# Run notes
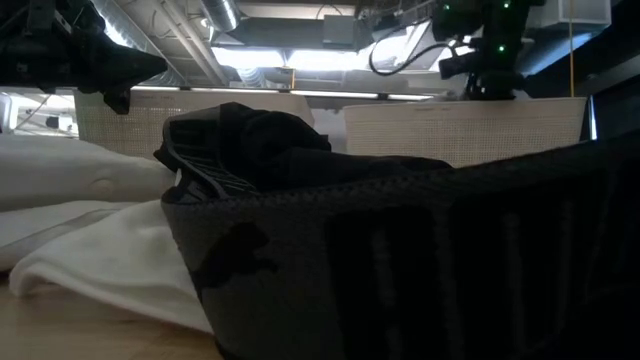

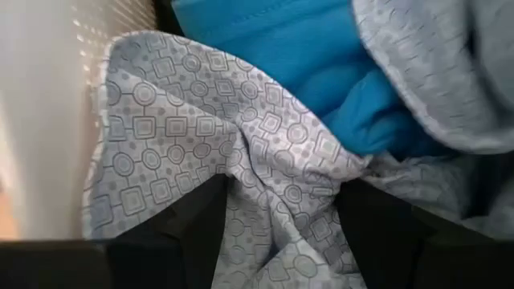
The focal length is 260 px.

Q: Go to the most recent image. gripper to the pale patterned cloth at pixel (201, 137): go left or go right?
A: Left
